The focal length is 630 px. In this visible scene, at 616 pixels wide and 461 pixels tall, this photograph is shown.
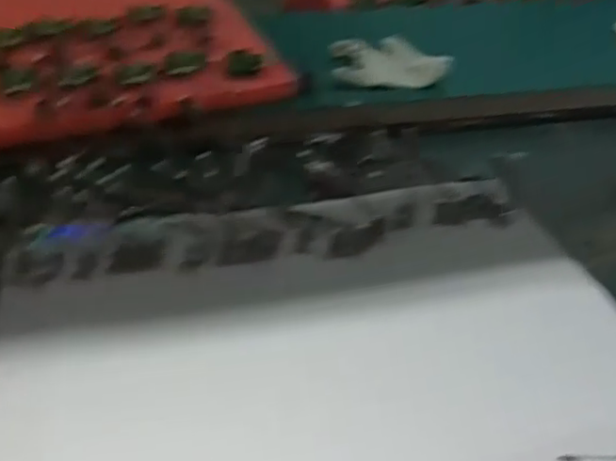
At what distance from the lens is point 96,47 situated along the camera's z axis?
79.3cm

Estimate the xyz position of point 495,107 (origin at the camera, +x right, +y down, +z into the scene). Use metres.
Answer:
(0.239, -0.156, 0.804)

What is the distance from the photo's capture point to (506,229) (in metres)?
0.611

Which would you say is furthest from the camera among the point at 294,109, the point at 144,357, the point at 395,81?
the point at 395,81

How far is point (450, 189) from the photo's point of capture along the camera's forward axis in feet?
2.121

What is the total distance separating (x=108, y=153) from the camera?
2.254 ft

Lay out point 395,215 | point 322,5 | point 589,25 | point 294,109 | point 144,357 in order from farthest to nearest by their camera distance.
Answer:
1. point 322,5
2. point 589,25
3. point 294,109
4. point 395,215
5. point 144,357

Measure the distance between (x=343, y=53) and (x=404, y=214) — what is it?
0.321m

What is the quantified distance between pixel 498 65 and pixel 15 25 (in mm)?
690

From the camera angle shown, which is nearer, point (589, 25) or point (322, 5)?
point (589, 25)

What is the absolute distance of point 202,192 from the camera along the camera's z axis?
654 millimetres

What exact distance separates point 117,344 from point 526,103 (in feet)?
1.907

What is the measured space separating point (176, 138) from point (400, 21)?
0.524 m

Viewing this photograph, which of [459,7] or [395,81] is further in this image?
[459,7]

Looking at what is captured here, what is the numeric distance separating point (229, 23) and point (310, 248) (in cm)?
43.0

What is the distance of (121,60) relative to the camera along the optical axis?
768 mm

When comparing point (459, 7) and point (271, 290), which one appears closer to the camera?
point (271, 290)

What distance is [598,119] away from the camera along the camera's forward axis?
0.772 metres

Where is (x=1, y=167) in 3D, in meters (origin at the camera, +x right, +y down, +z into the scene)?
(-0.318, -0.065, 0.657)

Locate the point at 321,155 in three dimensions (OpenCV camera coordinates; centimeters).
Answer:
(1.5, -8.4, 71.3)

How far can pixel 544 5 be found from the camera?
1.050 metres

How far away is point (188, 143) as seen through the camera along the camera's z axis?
705mm

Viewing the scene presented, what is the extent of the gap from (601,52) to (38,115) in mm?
789
